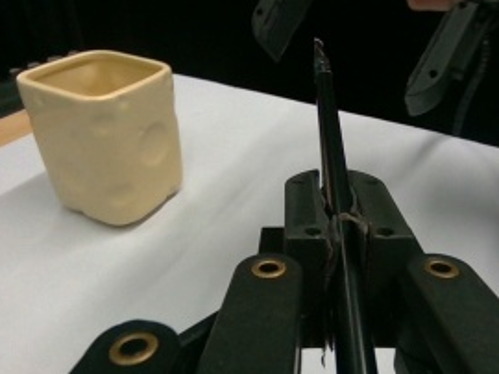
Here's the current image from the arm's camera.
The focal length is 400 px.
<question>Find the distance between the cup and the camera. In centimetres, please. Digits only.</question>
<answer>26.5</answer>
<question>Tell me if the cup would slide into a 25 centimeters opening without touching the sides.</question>
<answer>yes</answer>
